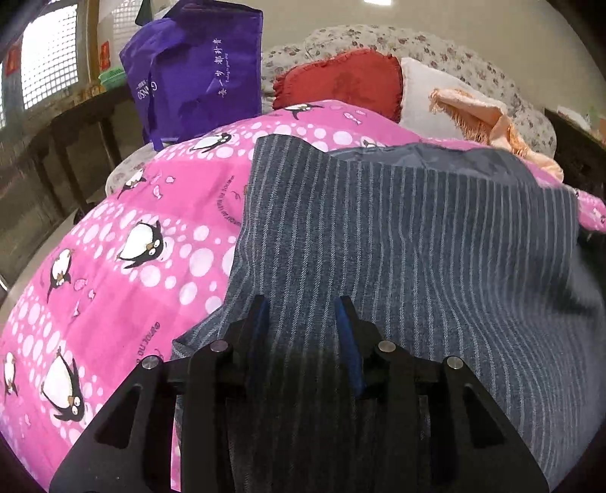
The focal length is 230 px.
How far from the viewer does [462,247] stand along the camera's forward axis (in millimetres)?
117

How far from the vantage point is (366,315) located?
0.108 meters

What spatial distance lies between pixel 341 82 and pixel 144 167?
1.894ft

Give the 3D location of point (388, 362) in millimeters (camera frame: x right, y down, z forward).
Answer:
(28, 36, 65)

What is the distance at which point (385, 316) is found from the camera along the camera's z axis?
107 mm

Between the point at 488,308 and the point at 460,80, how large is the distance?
0.837 m

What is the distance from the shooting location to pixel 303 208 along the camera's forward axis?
0.123m

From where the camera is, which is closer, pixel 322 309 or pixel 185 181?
pixel 322 309

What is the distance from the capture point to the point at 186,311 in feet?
0.402

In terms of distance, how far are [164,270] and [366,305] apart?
4.99 inches

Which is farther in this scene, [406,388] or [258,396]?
[258,396]

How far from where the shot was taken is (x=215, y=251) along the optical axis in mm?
148

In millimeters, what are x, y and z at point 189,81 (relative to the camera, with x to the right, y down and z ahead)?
(-212, -322, 328)

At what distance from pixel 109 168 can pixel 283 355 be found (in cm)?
247.3

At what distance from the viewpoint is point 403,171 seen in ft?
0.436

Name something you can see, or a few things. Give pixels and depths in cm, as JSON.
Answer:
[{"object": "striped grey garment", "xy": [398, 243], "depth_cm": 12.5}, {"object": "pink penguin quilt", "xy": [125, 212], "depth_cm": 17.8}, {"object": "purple bag", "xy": [197, 72], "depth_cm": 32.8}]

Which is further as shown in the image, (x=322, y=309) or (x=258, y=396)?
(x=322, y=309)

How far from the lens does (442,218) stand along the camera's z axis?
0.122 metres
